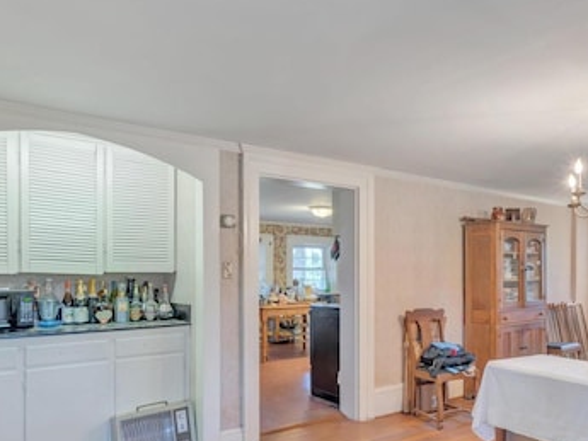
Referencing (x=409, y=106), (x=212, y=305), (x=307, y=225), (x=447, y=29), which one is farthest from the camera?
(x=307, y=225)

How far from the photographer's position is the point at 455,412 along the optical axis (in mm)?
4216

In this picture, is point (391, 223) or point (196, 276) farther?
point (391, 223)

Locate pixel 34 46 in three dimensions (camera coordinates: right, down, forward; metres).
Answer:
(-1.02, -0.69, 2.29)

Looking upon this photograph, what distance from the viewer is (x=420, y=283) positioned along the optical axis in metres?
4.63

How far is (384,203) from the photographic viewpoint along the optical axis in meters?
4.48

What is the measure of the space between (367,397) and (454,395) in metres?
1.11

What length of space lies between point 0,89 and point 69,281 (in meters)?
1.64

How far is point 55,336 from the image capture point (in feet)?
11.2

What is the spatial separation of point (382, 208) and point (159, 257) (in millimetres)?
1938

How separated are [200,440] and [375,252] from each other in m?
2.09

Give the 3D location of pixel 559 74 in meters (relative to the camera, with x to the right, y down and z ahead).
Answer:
(1.23, -0.67, 2.17)

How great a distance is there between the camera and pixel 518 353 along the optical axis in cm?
476

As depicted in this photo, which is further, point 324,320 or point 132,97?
point 324,320

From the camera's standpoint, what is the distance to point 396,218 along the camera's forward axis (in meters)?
4.54

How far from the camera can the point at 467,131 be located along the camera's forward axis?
3141mm

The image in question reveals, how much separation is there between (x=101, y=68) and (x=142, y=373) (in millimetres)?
2126

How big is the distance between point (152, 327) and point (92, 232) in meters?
0.83

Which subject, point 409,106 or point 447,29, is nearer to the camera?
point 447,29

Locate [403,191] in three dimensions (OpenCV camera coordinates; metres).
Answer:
(1.05, -0.27, 4.61)

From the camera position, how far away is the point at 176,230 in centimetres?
416

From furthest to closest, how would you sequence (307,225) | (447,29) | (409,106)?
(307,225) → (409,106) → (447,29)

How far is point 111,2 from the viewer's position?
6.19ft
